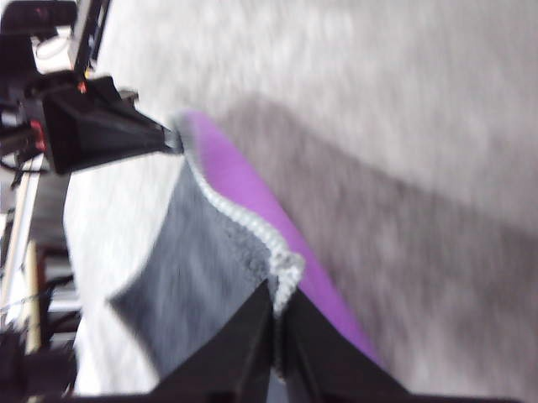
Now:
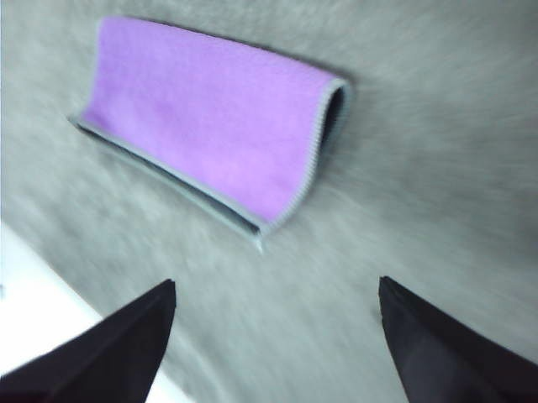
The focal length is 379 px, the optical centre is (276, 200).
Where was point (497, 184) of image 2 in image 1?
out of view
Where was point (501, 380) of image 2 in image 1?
on the gripper
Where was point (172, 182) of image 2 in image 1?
out of view
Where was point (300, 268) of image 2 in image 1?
out of view
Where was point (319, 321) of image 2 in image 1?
out of view
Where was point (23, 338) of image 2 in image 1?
out of view
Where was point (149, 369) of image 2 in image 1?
on the gripper
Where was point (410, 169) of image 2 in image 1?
out of view
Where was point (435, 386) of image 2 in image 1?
on the gripper
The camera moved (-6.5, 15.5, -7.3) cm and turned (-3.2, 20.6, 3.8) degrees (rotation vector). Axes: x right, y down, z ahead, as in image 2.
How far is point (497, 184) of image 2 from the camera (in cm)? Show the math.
Match in image 1: out of view, so can't triangulate
Depth ≈ 18.3 cm
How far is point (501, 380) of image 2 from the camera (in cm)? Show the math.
Match in image 1: it moves with the camera, so can't triangulate
Depth ≈ 7.0 cm
